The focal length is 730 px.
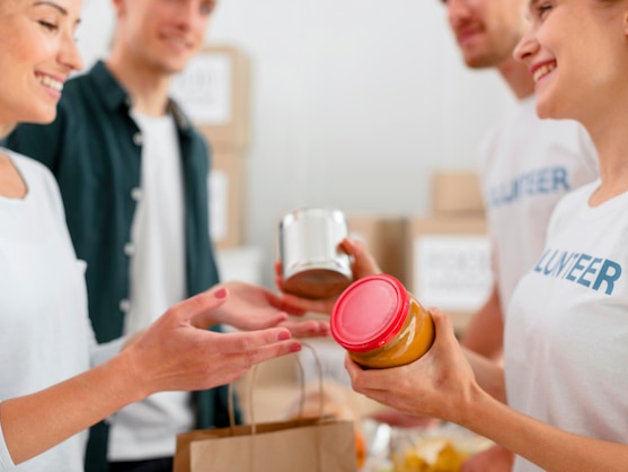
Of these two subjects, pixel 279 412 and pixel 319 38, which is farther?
pixel 319 38

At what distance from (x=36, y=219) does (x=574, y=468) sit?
81 cm

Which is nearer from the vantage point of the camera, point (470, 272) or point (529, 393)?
point (529, 393)

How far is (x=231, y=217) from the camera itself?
2.59 meters

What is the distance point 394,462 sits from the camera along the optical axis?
1463 millimetres

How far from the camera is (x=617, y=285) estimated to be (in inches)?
34.5

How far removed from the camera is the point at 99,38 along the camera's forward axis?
2870mm

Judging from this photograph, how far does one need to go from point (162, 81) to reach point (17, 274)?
36.8 inches

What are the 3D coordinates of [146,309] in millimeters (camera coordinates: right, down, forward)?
(-381, 168, 1655)

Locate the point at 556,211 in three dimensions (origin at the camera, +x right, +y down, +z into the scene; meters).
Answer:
(0.39, -0.04, 1.19)

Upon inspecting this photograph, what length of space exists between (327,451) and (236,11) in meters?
2.34

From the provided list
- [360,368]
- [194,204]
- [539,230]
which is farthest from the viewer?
[194,204]

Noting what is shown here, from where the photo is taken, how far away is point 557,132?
147 cm

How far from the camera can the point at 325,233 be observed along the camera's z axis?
110 centimetres

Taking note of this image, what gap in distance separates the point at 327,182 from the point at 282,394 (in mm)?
1013

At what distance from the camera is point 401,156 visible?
3011 mm

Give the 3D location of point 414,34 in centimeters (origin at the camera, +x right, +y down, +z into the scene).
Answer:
(41, -82, 299)

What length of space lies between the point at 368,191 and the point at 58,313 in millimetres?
2068

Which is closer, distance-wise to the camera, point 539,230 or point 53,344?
point 53,344

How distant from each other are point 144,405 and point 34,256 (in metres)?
0.63

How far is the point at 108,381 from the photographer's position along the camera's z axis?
0.86 m

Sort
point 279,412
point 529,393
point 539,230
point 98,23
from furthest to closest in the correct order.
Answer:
point 98,23
point 279,412
point 539,230
point 529,393

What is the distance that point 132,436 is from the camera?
5.17 ft
